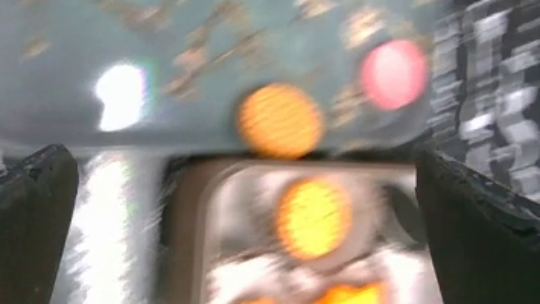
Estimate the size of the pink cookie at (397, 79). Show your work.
Actual span ≈ 4.4 cm
Endpoints: (380, 45), (409, 103)
Apparent span = √((409 - 380)² + (103 - 45)²) = 65 px
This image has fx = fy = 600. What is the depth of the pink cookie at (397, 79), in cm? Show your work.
Depth = focal length · actual span / apparent span = 600 · 4.4 / 65 = 40.6 cm
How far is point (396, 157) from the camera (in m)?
0.416
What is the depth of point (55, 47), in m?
0.315
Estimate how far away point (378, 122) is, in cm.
40.4
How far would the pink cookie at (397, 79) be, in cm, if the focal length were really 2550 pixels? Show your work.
Depth = focal length · actual span / apparent span = 2550 · 4.4 / 65 = 172.6 cm
